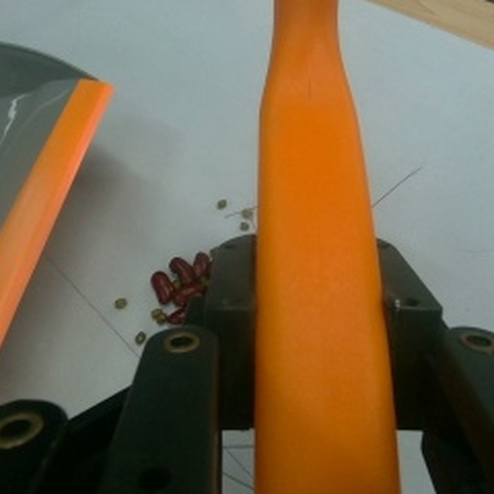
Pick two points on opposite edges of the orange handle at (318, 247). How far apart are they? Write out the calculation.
Physical size ≈ 2.3 cm
Edge pixels: (258, 247), (375, 247)
Apparent size = 375 - 258 = 117 px
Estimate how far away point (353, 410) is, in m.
0.07
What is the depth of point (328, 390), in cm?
7.2
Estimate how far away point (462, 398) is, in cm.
6.2
